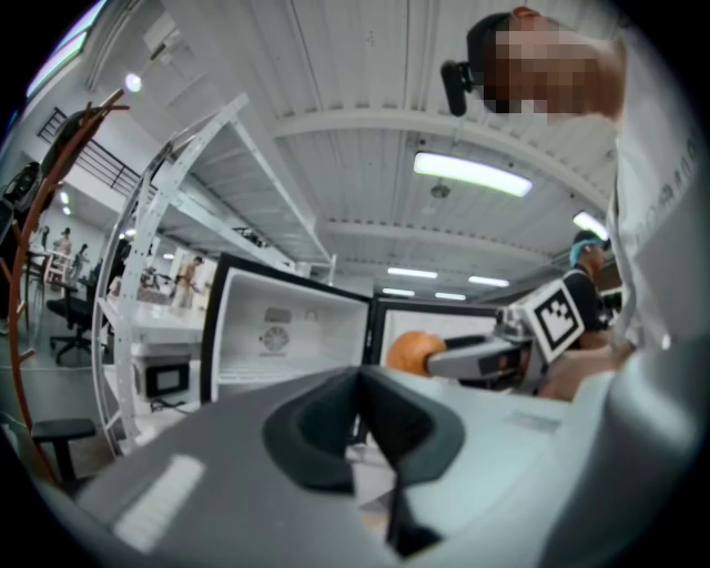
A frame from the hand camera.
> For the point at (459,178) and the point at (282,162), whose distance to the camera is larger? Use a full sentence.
Of the point at (459,178) and the point at (282,162), the one farther from the camera is the point at (282,162).
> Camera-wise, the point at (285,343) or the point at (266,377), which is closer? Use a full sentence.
Checking the point at (285,343) against the point at (266,377), the one with less depth is the point at (266,377).
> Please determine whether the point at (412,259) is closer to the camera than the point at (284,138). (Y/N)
N
